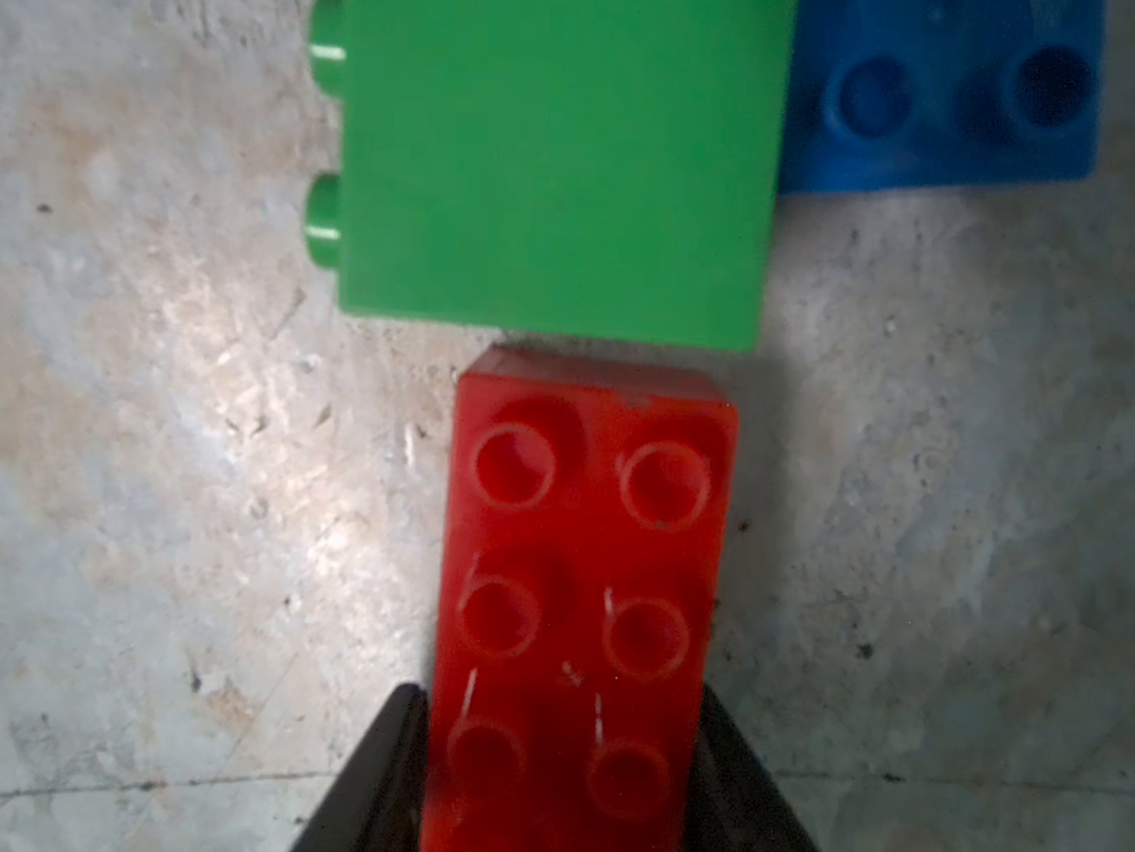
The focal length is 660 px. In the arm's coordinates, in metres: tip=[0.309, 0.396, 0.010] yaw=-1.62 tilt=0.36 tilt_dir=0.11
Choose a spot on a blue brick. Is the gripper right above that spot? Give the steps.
Blue brick: pixel (940, 23)
Where the gripper would land: (539, 721)
Error right in the picture ≈ 0.040 m
Error up in the picture ≈ 0.083 m
Picture right, in the arm's axes = (cos(yaw), sin(yaw)) = (cos(-1.62), sin(-1.62)) = (-0.049, -0.999)
Picture up, in the arm's axes = (-sin(yaw), cos(yaw)) = (0.999, -0.049)
Move = error right × picture right + error up × picture up = 0.040 × (-0.049, -0.999) + 0.083 × (0.999, -0.049) = (0.081, -0.044) m
Target = tip + move = (0.309, 0.396) + (0.081, -0.044) = (0.390, 0.352) m
Distance to move = √(0.081² + (-0.044)²) = 0.092 m
Lined up (within 0.02 m)? 0.092 ≥ 0.02, so no
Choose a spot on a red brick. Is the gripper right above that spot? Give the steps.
Red brick: pixel (580, 578)
Where the gripper would land: (539, 721)
Error right in the picture ≈ 0.006 m
Error up in the picture ≈ 0.028 m
Picture right, in the arm's axes = (cos(yaw), sin(yaw)) = (cos(-1.62), sin(-1.62)) = (-0.049, -0.999)
Picture up, in the arm's axes = (-sin(yaw), cos(yaw)) = (0.999, -0.049)
Move = error right × picture right + error up × picture up = 0.006 × (-0.049, -0.999) + 0.028 × (0.999, -0.049) = (0.028, -0.007) m
Target = tip + move = (0.309, 0.396) + (0.028, -0.007) = (0.337, 0.389) m
Distance to move = √(0.028² + (-0.007)²) = 0.029 m
Lined up (within 0.02 m)? 0.029 ≥ 0.02, so no
